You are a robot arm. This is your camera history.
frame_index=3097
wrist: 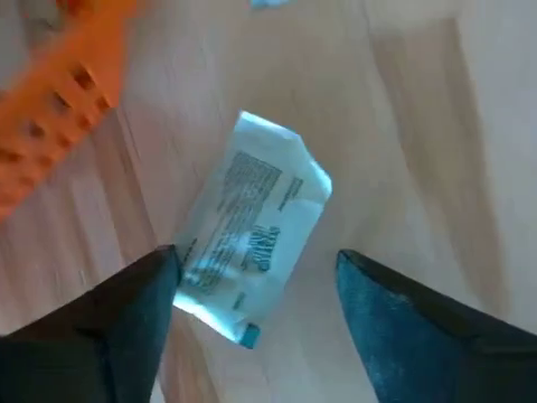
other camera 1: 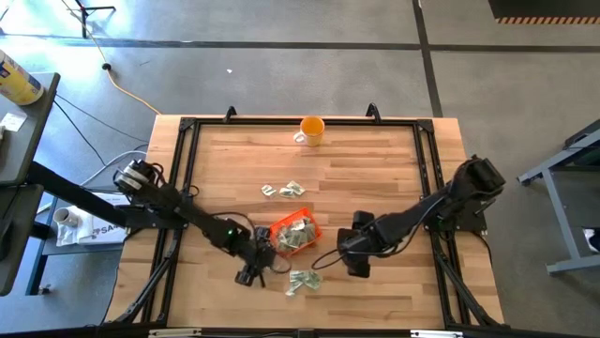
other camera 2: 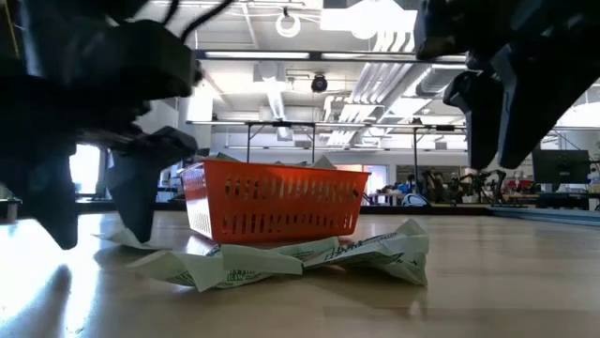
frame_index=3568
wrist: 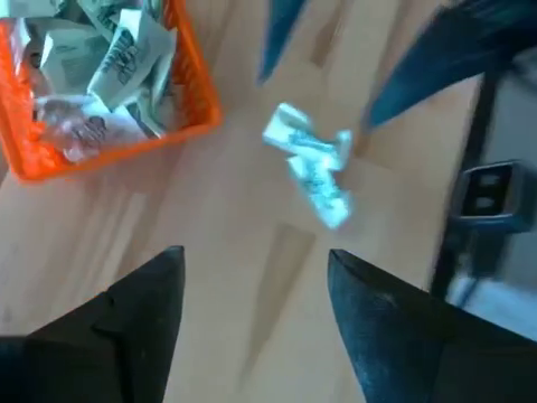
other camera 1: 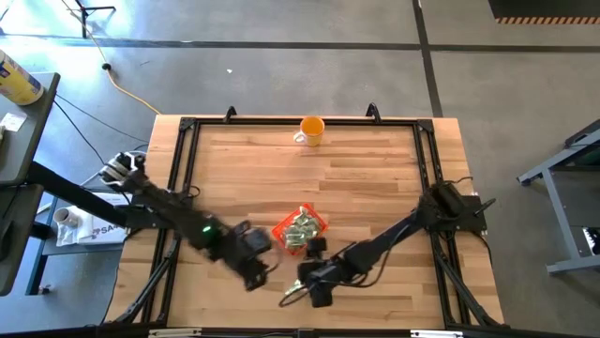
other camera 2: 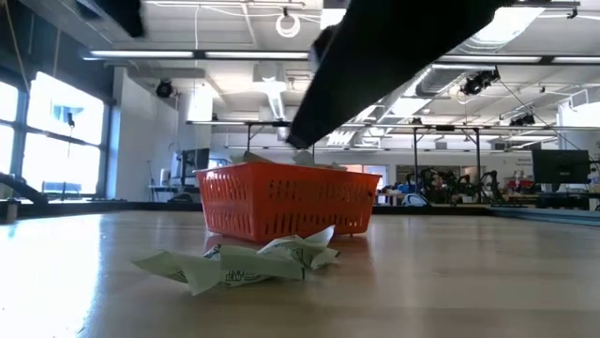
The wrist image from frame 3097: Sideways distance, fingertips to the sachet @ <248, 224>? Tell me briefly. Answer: 5 mm left, roughly.
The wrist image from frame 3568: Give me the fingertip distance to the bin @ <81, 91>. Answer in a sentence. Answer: I estimate 148 mm.
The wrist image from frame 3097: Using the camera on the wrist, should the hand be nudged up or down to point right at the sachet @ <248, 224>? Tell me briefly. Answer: Up in the wrist-cam view.
